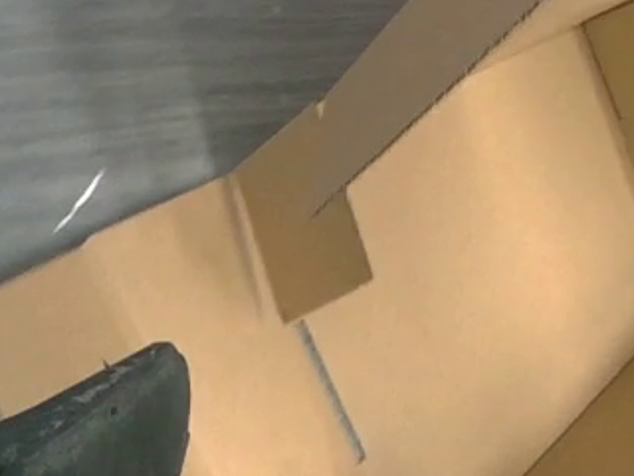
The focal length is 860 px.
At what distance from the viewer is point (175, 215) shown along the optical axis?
0.980 ft

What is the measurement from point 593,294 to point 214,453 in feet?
0.766

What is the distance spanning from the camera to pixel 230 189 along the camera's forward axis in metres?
0.313

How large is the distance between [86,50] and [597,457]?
27.1 centimetres

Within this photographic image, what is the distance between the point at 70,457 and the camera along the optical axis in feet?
0.347

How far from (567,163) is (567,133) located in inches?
0.65

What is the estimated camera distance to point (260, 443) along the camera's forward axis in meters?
0.305

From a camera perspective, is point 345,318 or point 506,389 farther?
point 506,389

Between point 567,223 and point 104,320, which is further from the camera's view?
point 567,223

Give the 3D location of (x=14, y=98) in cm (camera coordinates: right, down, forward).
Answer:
(-9.0, -4.2, 27.6)

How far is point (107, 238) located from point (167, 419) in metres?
0.149

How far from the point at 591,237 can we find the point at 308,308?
0.693 ft

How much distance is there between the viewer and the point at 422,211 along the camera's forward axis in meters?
0.371

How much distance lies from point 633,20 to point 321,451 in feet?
0.934

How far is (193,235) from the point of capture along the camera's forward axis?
301mm

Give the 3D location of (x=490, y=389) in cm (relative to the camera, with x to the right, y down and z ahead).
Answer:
(7.9, 6.8, 37.8)

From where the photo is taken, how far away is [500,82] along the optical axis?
1.365ft

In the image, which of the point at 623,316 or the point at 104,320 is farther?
the point at 623,316

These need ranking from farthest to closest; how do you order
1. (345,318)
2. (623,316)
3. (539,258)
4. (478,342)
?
1. (623,316)
2. (539,258)
3. (478,342)
4. (345,318)

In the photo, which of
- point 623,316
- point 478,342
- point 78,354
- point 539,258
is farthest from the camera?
point 623,316

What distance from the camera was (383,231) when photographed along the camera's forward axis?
35.5 cm

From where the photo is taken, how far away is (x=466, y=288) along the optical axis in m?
0.379

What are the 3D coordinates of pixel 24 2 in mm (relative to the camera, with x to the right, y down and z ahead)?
(-89, -73, 282)
